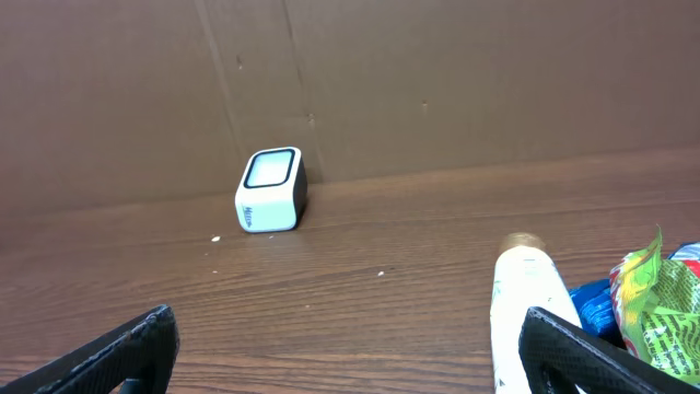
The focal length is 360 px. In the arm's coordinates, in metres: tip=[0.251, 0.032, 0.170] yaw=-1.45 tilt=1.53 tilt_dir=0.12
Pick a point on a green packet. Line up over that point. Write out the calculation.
Green packet: at (654, 284)
Spot straight below the gripper: below the picture
Gap right in the picture ≈ 0.180 m
Gap up in the picture ≈ 0.107 m
Picture right, in the arm's axes = (cos(yaw), sin(yaw)) = (cos(-1.45), sin(-1.45)) = (0.121, -0.993)
Picture up, in the arm's axes = (-sin(yaw), cos(yaw)) = (0.993, 0.121)
Move = gap right * picture right + gap up * picture up = 0.180 * (0.121, -0.993) + 0.107 * (0.993, 0.121) = (0.128, -0.166) m
Goal = tip + move = (0.251, 0.032) + (0.128, -0.166) = (0.379, -0.134) m
Distance to move = sqrt(0.128^2 + (-0.166)^2) = 0.210 m
Lined up before moving (within 0.02 m)? 0.210 >= 0.02, so no
